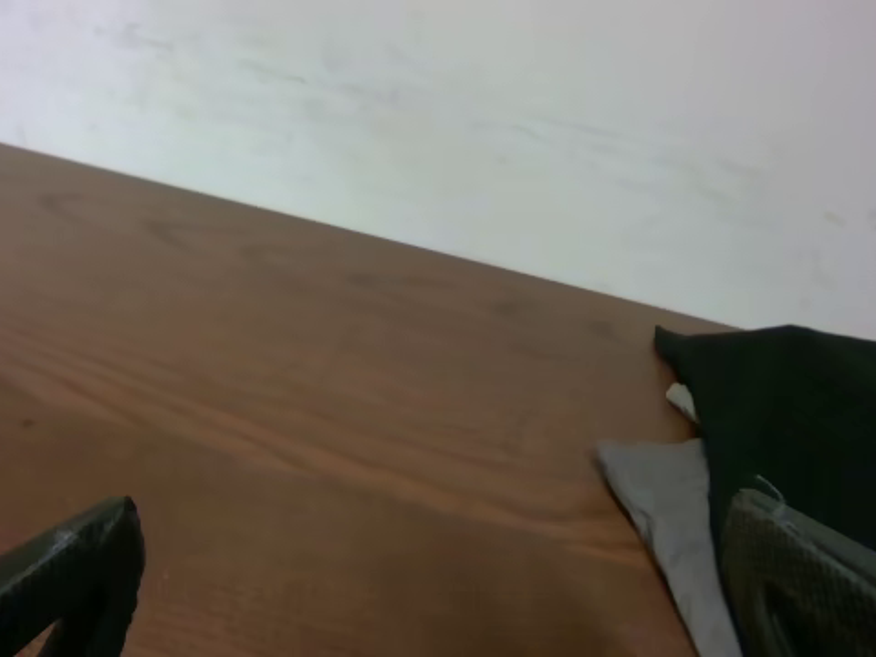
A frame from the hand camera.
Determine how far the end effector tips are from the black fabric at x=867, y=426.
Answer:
40.3 centimeters
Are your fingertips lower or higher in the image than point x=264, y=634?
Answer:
higher
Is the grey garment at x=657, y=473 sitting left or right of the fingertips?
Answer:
right
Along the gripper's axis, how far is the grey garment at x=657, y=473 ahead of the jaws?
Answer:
21.7 centimeters
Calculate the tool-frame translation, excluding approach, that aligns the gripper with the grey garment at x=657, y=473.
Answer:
right 13.8 centimeters and down 15.8 centimeters
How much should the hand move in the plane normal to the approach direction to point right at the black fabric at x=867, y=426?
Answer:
right 28.3 centimeters and down 14.5 centimeters
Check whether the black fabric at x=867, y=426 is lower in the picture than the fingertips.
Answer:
no
